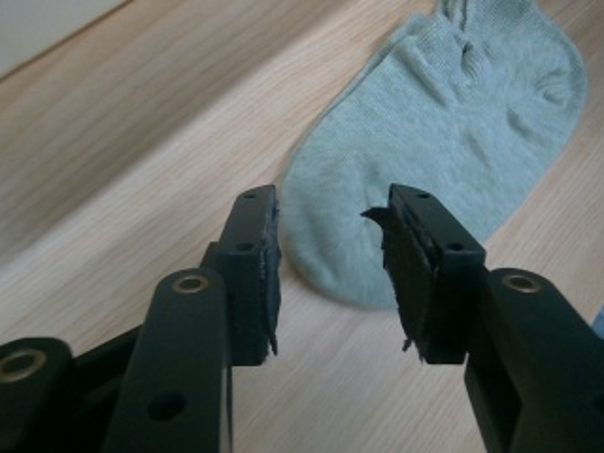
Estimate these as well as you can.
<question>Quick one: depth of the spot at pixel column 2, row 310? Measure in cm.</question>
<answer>11.4 centimetres</answer>
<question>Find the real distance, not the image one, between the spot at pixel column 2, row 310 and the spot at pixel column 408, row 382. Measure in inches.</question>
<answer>5.2 inches</answer>
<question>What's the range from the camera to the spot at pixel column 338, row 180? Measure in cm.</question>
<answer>15.1 centimetres</answer>
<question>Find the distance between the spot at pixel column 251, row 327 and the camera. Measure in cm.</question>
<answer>8.2 centimetres</answer>
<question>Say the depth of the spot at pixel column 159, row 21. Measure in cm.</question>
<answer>13.9 centimetres</answer>
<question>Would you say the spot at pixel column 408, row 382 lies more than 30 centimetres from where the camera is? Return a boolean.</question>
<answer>false</answer>
